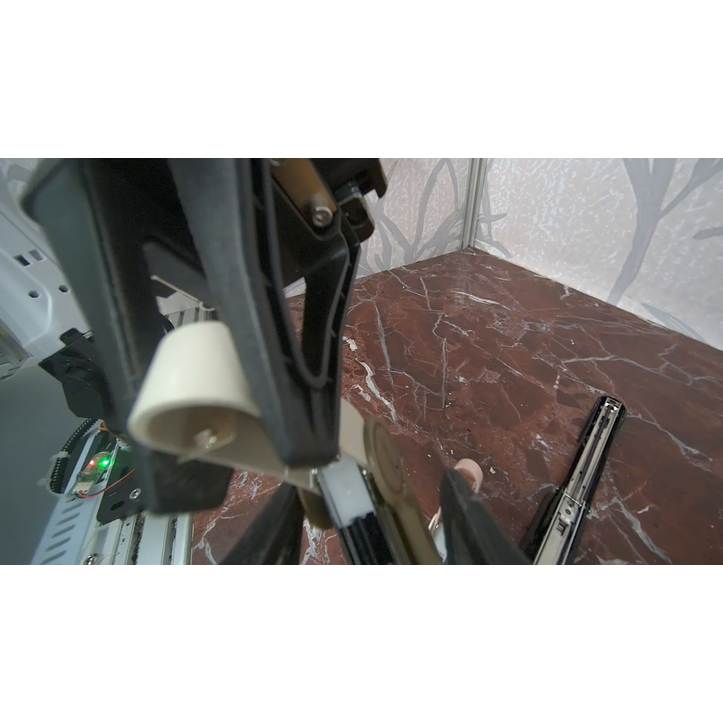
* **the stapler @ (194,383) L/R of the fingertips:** left
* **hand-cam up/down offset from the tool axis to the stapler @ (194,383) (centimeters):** up 6.1
